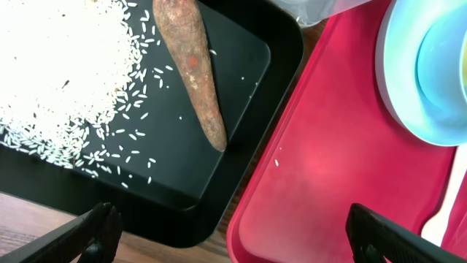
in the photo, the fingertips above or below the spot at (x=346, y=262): above
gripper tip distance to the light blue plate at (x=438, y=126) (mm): 270
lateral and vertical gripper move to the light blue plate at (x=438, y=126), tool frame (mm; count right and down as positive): (218, 32)
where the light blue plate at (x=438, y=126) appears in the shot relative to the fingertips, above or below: above
